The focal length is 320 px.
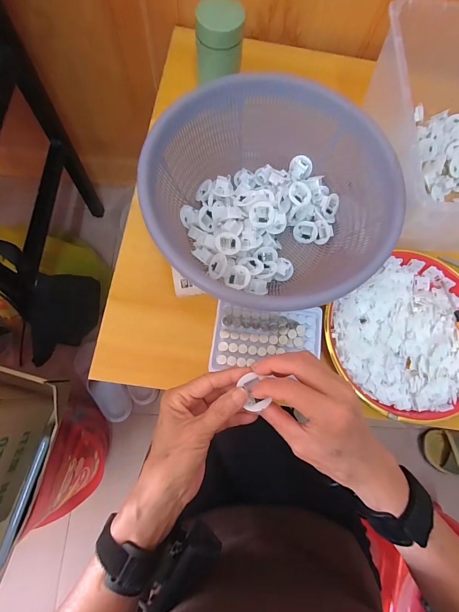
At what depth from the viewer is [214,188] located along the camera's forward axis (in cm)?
42.3

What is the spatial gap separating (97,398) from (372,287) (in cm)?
72.6

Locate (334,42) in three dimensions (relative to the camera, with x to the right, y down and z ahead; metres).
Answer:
(0.184, -0.463, 0.554)

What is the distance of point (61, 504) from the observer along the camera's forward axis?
603 millimetres

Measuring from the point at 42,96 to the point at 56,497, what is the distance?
0.741 metres

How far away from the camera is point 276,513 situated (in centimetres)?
40.6

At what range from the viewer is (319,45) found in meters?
0.561

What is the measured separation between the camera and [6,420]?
15.44 inches

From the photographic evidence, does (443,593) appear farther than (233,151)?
No

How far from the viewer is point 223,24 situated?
0.398 metres

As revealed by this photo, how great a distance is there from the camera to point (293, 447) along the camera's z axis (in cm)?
26.0

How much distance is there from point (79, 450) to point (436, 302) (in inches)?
26.88

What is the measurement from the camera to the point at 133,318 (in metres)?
0.413

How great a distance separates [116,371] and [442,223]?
502mm

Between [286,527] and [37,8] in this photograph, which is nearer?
[286,527]

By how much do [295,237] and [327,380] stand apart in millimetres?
253

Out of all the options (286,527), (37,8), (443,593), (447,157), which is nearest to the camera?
(443,593)

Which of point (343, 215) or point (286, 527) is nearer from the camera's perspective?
point (286, 527)

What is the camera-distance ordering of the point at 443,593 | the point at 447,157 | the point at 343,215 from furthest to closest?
the point at 447,157
the point at 343,215
the point at 443,593

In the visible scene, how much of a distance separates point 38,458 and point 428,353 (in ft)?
1.750

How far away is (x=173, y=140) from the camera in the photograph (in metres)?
0.373

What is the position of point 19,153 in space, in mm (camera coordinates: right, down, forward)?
(-656, -475, 985)

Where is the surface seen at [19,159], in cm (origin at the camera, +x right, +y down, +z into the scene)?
(-66.0, -46.0, 99.1)
